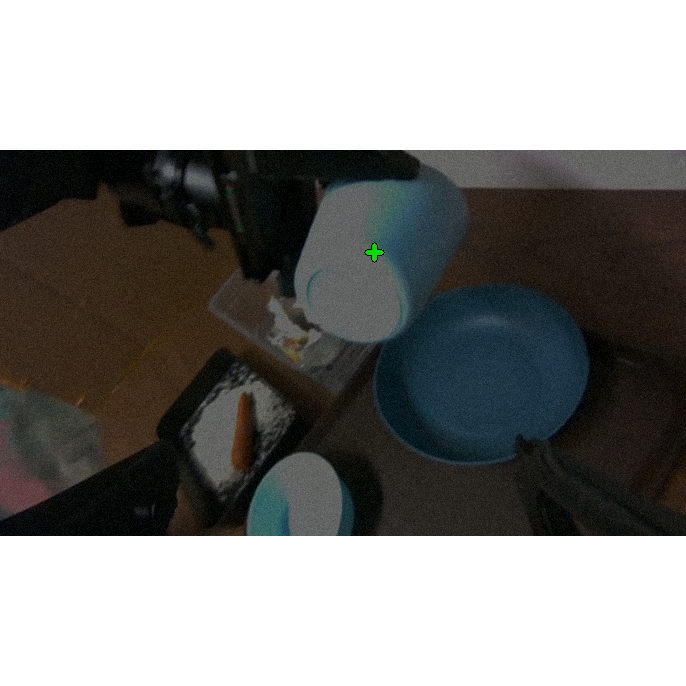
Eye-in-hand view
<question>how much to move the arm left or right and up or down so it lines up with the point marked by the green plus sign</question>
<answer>14 millimeters to the right; 45 millimeters up</answer>
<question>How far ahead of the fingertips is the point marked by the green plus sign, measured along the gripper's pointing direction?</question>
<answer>approximately 74 millimeters</answer>
